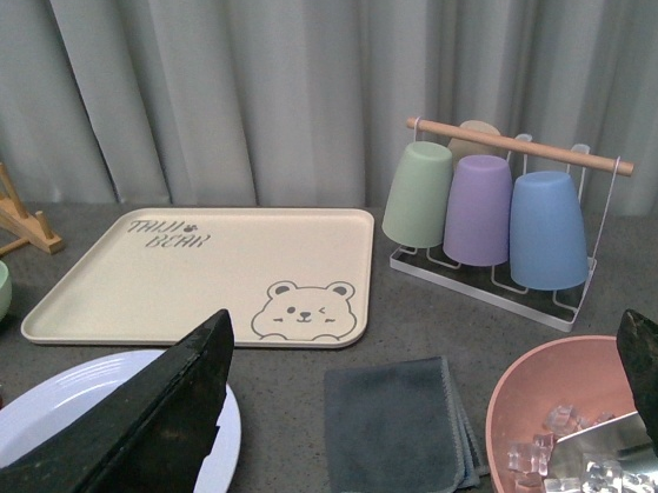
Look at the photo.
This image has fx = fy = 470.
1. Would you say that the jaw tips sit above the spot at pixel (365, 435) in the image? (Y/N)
Y
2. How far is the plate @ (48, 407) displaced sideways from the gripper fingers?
29 cm to the left
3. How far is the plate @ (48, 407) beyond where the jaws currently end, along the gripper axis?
19 cm
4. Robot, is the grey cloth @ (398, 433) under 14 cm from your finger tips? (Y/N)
N
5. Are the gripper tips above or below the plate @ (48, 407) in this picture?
above
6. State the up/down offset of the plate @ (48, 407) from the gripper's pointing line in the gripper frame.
28 cm down
